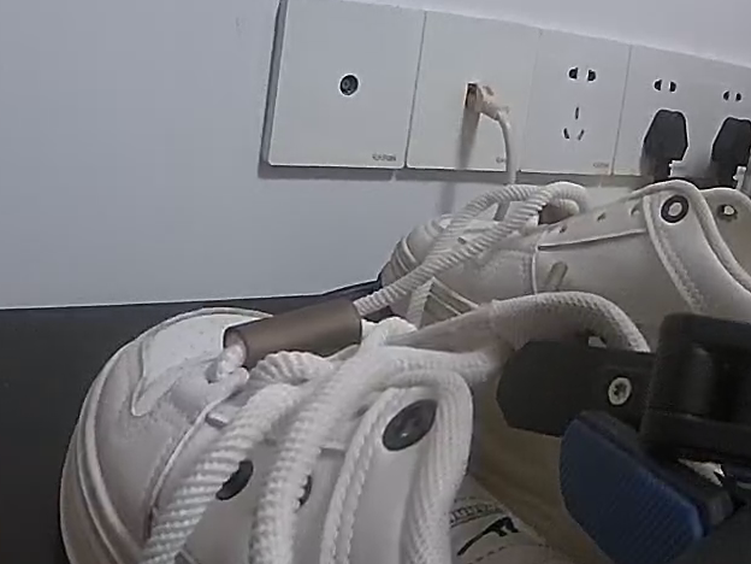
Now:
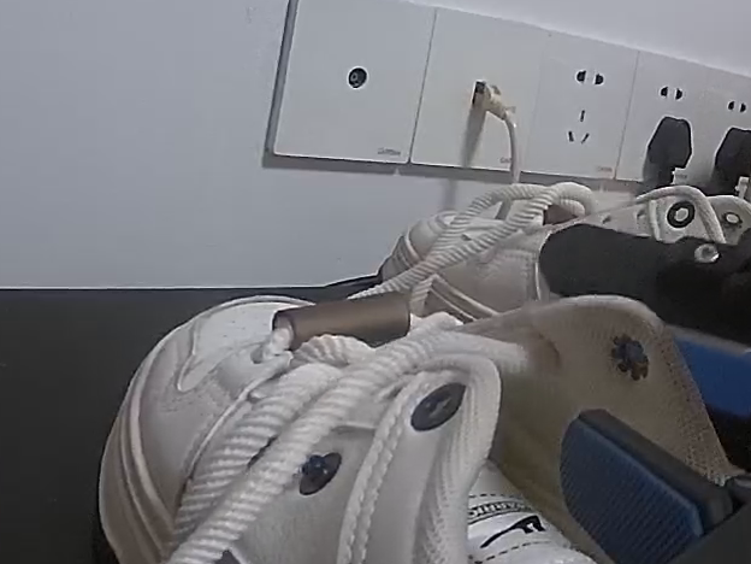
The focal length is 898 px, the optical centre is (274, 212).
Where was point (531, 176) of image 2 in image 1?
[527, 175]
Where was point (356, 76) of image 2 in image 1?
[348, 83]
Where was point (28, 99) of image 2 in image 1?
[21, 119]
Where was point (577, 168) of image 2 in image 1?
[573, 165]
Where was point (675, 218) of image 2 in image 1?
[669, 213]
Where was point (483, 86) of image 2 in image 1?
[475, 87]
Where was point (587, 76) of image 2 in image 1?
[580, 73]
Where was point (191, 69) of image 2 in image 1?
[183, 83]
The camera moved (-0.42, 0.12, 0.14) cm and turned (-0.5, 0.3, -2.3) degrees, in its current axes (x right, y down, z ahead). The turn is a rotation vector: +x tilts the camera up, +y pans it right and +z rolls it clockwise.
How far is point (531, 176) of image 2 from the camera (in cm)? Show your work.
Match in image 1: (527, 175)
Lens distortion: too large to triangulate
Depth by eye ≈ 57.0 cm
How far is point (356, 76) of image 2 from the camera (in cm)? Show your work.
Match in image 1: (348, 83)
Lens distortion: small
Without the rotation = (348, 83) rotated by (0.5, -0.3, 2.3) degrees = (349, 78)
Shift in x = 349 - 356 = -7 px, too small to triangulate
Depth by eye ≈ 49.5 cm
